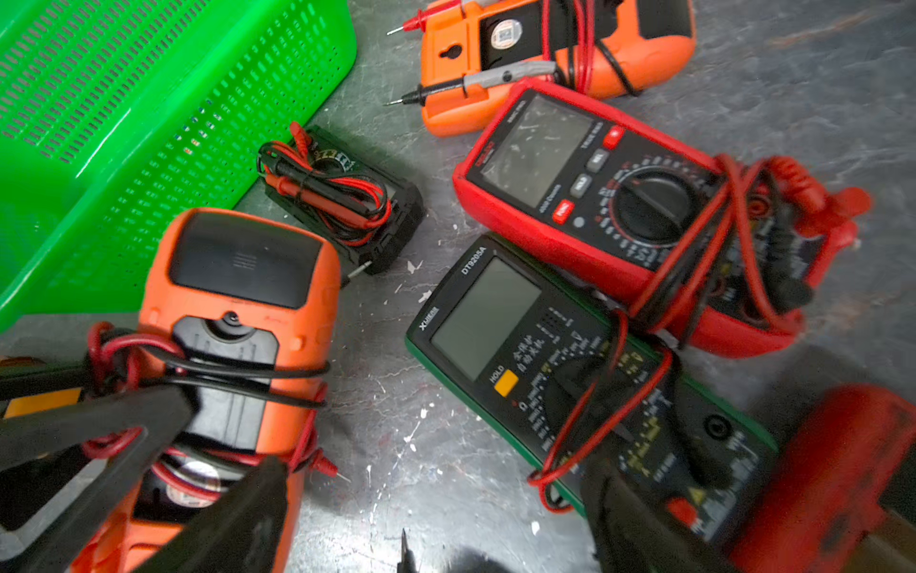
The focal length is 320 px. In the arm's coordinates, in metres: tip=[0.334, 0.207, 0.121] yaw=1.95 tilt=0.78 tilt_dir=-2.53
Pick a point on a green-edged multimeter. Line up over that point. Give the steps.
Green-edged multimeter: pixel (520, 347)
Where the gripper would land: (481, 430)
Offset right in the image ≈ 0.024 m
Offset up in the image ≈ 0.042 m
Image right, in the arm's axes = (cos(yaw), sin(yaw)) = (cos(1.95), sin(1.95)) = (-0.370, 0.929)
Image up, in the arm's axes = (-sin(yaw), cos(yaw)) = (-0.929, -0.370)
Move = offset right × image right + offset up × image up = 0.024 × (-0.370, 0.929) + 0.042 × (-0.929, -0.370) = (-0.048, 0.007) m
Target = tip + move = (0.334, 0.207) + (-0.048, 0.007) = (0.286, 0.214) m
Distance to move = √((-0.048)² + 0.007²) = 0.049 m
Lined up before the move (within 0.02 m)? 0.049 ≥ 0.02, so no
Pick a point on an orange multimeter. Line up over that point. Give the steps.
Orange multimeter: pixel (238, 347)
Where the gripper would land: (481, 430)
Offset right in the image ≈ -0.092 m
Offset up in the image ≈ 0.037 m
Image right, in the arm's axes = (cos(yaw), sin(yaw)) = (cos(1.95), sin(1.95)) = (-0.370, 0.929)
Image up, in the arm's axes = (-sin(yaw), cos(yaw)) = (-0.929, -0.370)
Move = offset right × image right + offset up × image up = -0.092 × (-0.370, 0.929) + 0.037 × (-0.929, -0.370) = (0.000, -0.099) m
Target = tip + move = (0.334, 0.207) + (0.000, -0.099) = (0.334, 0.108) m
Distance to move = √(0.000² + (-0.099)²) = 0.099 m
Lined up before the move (within 0.02 m)? 0.099 ≥ 0.02, so no
